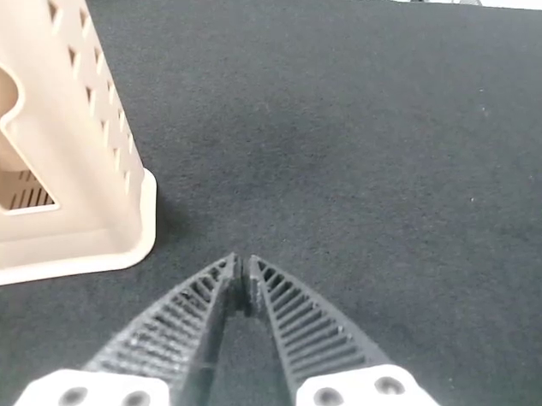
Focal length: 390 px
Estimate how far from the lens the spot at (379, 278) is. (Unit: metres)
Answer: 0.202 metres
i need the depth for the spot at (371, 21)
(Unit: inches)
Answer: 13.7 inches
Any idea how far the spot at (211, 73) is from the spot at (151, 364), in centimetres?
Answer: 26.1 centimetres
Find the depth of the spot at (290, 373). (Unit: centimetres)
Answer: 8.4 centimetres
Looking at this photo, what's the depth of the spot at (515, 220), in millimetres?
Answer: 223 millimetres
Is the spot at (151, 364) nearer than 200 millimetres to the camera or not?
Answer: Yes
